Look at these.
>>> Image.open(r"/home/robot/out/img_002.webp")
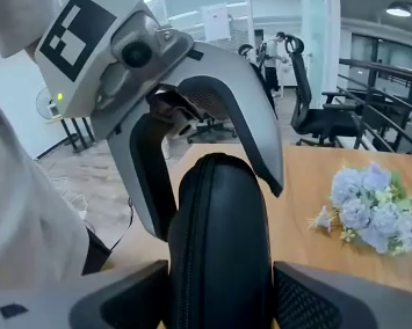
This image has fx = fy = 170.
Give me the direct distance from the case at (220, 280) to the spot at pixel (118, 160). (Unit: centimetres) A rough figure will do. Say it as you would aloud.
Eleven centimetres.
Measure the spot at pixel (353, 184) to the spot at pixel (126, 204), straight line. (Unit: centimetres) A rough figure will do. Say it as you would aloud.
One hundred seventy-six centimetres.
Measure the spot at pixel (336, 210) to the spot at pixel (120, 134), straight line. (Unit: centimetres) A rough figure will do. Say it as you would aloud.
Twenty-nine centimetres.
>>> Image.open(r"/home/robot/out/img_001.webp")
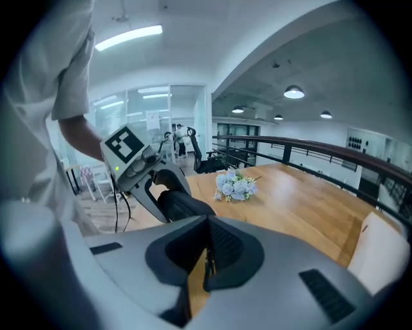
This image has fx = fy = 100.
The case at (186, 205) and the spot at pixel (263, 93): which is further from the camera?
The spot at pixel (263, 93).
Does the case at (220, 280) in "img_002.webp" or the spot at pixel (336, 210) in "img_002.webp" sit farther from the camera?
The spot at pixel (336, 210) in "img_002.webp".
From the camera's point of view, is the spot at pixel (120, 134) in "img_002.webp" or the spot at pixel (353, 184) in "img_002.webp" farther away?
The spot at pixel (353, 184) in "img_002.webp".
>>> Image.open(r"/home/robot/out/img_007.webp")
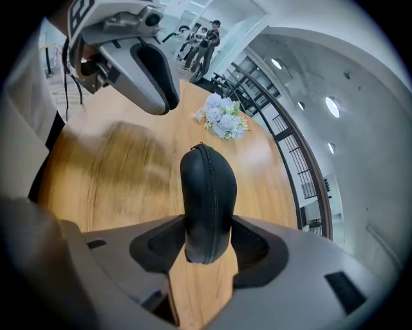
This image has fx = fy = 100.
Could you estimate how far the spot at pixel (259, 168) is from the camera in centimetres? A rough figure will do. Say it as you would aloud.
Thirty-six centimetres.
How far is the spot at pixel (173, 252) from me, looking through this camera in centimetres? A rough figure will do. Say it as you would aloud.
Seven centimetres.
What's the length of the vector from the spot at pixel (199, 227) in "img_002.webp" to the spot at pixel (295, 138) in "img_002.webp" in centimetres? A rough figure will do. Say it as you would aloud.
Two hundred thirty-four centimetres.
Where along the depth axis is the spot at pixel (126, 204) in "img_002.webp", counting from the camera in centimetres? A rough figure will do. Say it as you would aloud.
One hundred sixty-one centimetres.
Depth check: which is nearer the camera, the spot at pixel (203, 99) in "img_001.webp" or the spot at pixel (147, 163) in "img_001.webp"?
The spot at pixel (147, 163) in "img_001.webp".
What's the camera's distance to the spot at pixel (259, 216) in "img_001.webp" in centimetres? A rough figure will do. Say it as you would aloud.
Twenty-six centimetres.
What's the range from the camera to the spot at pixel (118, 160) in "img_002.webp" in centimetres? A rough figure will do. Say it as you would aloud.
Twelve centimetres.
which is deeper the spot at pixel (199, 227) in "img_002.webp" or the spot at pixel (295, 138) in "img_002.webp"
The spot at pixel (295, 138) in "img_002.webp".
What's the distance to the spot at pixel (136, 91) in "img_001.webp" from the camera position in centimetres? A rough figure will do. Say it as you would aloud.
One hundred seventy-five centimetres.
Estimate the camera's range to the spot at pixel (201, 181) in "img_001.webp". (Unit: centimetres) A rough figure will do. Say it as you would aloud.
Fifty centimetres.
